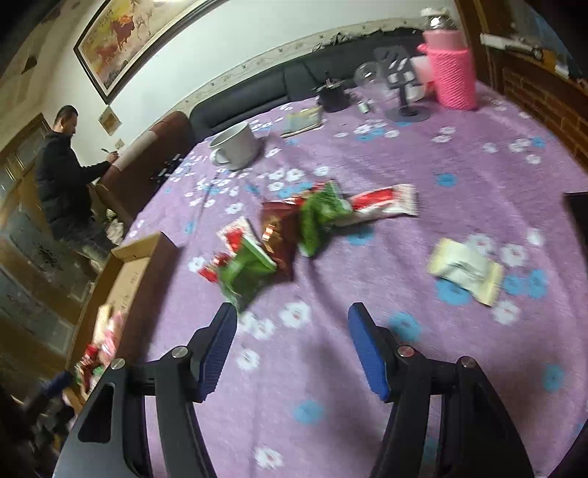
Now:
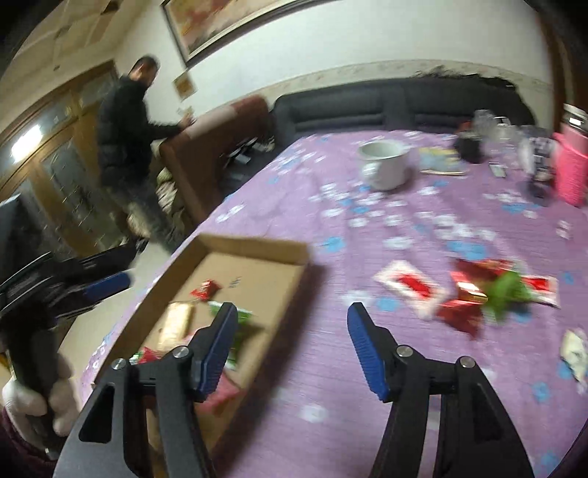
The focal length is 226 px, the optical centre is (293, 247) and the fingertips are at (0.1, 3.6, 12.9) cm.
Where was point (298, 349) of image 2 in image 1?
[160, 313]
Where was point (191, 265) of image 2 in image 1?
[112, 276]
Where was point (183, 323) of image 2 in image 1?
[105, 319]
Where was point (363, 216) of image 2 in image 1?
[216, 195]
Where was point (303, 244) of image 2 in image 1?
[157, 234]
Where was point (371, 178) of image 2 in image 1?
[220, 162]
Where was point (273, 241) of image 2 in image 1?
[143, 239]
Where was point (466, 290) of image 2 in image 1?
[265, 230]
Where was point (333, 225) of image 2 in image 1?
[194, 211]
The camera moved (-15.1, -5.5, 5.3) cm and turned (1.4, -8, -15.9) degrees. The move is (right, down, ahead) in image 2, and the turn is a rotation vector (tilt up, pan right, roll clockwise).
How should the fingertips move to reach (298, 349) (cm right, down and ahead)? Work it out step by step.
In image 1: (160, 313)
Lens distortion: too large to triangulate
Depth by eye: about 20.3 cm
Right of the camera: about 0.5 cm
Down from the camera: about 9.9 cm
From the fingertips = (right, down, depth) - fingertips = (0.5, 9.9, 20.3) - (0.1, 3.6, 12.9) = (0.4, 6.3, 7.4) cm
Would the fingertips close on that exact spot? no
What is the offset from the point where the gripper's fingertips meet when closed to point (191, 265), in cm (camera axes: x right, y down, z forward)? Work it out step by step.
In image 1: (112, 276)
Lens distortion: too large to triangulate
Depth by eye: about 34.0 cm
Right of the camera: about -16.4 cm
Down from the camera: about 2.9 cm
From the fingertips = (right, down, depth) - fingertips = (-16.4, 2.9, 34.0) - (0.1, 3.6, 12.9) = (-16.5, -0.7, 21.1) cm
Would the fingertips close on that exact spot? no
